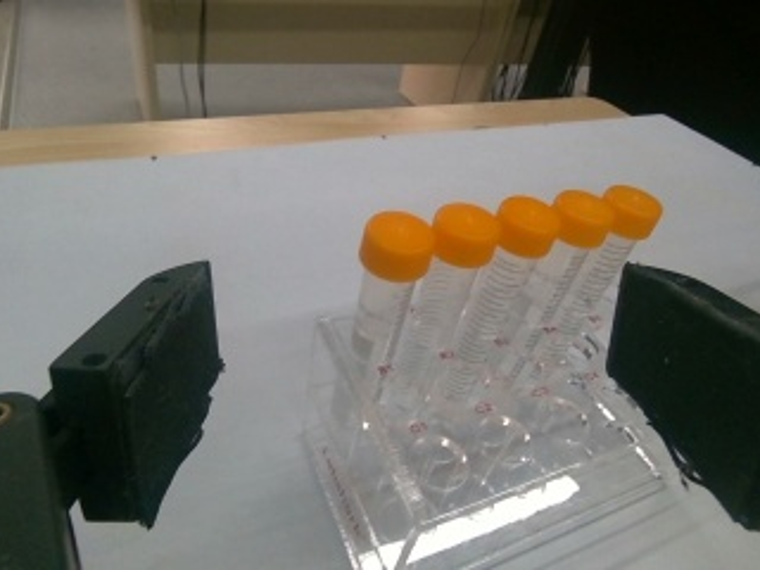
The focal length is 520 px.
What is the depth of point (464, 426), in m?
0.165
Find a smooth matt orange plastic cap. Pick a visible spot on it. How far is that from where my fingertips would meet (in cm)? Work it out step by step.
Where the fingertips would meet: pixel (406, 294), depth ~ 11.2 cm
Smooth matt orange plastic cap: pixel (397, 243), depth ~ 14.5 cm
Forward = object depth - fingertip depth = 14.5 - 11.2 = 3.3 cm
Right of the fingertips ~ 0.1 cm
Down from the fingertips ~ -1.4 cm
Straight-line distance = sqrt(forward**2 + right**2 + down**2) = sqrt(3.3**2 + 0.1**2 + (-1.4)**2) = 3.6 cm
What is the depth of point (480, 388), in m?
0.177
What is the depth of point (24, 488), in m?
0.050
